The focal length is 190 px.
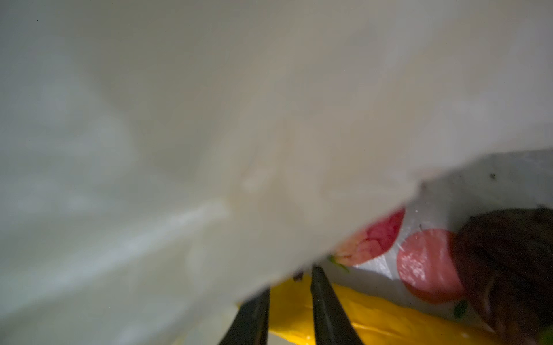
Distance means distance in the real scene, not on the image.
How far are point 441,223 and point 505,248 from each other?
34mm

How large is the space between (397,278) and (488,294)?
4.3 cm

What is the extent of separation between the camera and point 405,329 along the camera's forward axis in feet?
0.343

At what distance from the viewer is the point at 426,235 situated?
0.121 meters

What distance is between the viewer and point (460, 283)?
117 mm

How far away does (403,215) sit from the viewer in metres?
0.123

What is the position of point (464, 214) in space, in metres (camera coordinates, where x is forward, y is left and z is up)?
(0.117, -0.106, -0.027)

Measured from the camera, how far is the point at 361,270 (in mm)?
128

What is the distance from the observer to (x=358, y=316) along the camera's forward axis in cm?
10.6

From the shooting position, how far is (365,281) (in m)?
0.128

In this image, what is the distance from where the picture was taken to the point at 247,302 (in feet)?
0.221

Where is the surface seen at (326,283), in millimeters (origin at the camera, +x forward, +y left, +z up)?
(79, -16, -45)

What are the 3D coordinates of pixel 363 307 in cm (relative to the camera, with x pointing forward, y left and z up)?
(11.0, -4.3, -7.5)

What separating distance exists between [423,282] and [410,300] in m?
0.014

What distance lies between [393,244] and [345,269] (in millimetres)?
34

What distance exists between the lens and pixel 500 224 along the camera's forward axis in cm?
9.4

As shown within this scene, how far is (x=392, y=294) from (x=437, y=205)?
0.197 feet
